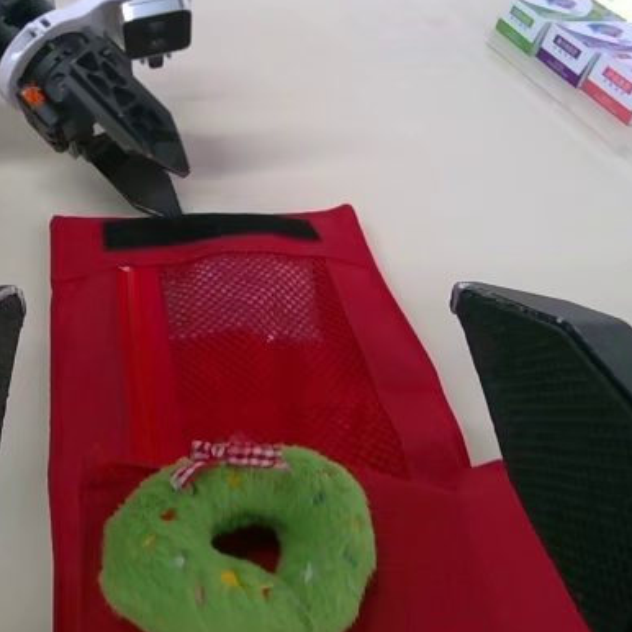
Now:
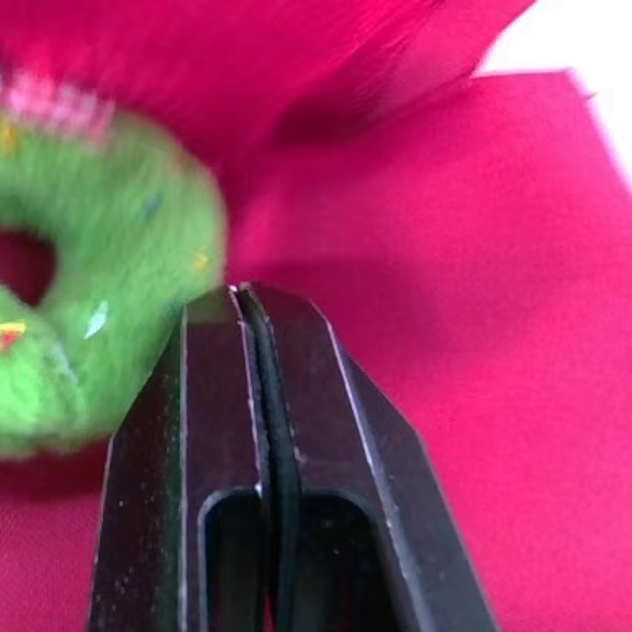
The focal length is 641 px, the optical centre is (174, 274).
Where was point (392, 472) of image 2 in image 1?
out of view
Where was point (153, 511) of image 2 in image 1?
out of view
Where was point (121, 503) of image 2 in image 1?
out of view
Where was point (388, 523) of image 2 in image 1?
out of view
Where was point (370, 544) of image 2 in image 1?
on the gripper
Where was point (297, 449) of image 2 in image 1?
out of view
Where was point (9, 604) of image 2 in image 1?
out of view
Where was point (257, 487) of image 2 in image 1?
out of view
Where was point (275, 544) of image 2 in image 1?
out of view
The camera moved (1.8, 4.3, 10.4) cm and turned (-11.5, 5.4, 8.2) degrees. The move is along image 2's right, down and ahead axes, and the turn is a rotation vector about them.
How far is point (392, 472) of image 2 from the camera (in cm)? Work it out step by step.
Same point in image 1: out of view, so can't triangulate
Depth ≈ 5.9 cm
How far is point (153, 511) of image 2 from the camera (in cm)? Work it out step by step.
Same point in image 1: out of view, so can't triangulate
Depth ≈ 5.6 cm
